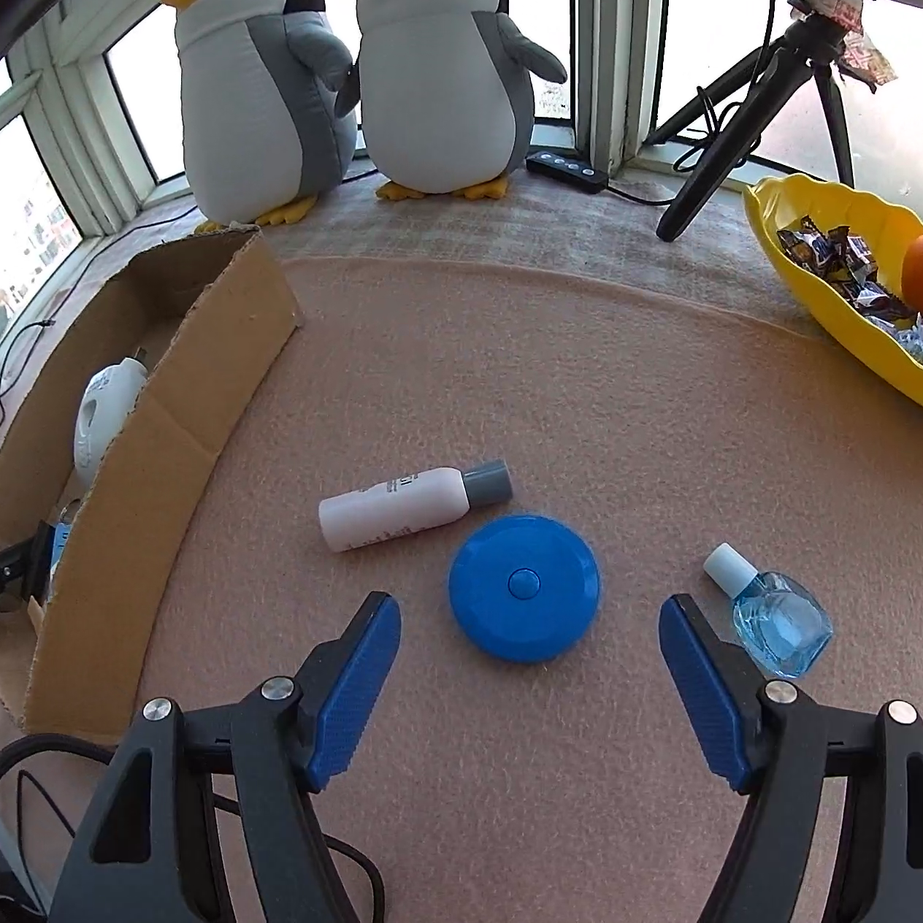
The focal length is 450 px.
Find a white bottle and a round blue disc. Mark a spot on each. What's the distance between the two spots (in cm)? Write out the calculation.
White bottle: at (430, 499), depth ≈ 15.4 cm
Round blue disc: at (523, 581), depth ≈ 14.3 cm
Offset across the image ≈ 4.2 cm
Depth offset = 15.4 − 14.3 = 1.1 cm
Straight-line distance = √(offset across the image² + depth offset²) = √(4.2² + 1.1²) = 4.3 cm
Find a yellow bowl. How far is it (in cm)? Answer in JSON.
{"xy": [775, 202], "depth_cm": 21.1}
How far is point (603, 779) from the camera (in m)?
0.12
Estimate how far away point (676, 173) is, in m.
0.29
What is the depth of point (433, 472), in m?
0.16
